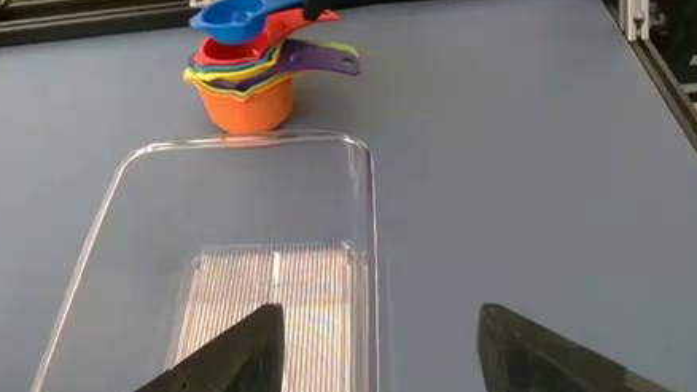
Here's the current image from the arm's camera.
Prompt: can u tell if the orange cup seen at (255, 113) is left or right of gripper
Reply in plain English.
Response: Confirmed: left.

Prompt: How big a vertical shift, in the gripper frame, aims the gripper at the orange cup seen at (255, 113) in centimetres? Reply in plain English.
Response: Offset is 0.5 cm up.

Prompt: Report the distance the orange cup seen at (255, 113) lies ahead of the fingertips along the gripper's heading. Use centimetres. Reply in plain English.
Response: The orange cup seen at (255, 113) is 34.2 cm ahead.

